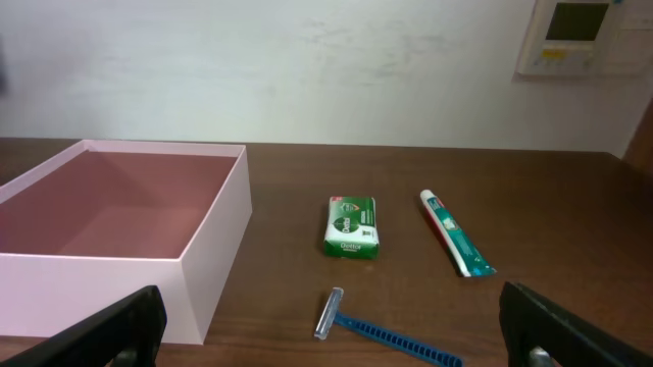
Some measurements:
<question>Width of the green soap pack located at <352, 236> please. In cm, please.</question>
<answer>approx. 5.3 cm</answer>
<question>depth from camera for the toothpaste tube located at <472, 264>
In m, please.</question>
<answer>approx. 0.337 m</answer>
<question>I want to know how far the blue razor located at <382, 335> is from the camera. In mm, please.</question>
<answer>approx. 270 mm</answer>
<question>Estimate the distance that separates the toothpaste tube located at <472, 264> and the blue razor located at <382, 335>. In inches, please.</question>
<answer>approx. 5.2 in</answer>
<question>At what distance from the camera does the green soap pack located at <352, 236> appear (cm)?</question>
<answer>approx. 34.7 cm</answer>
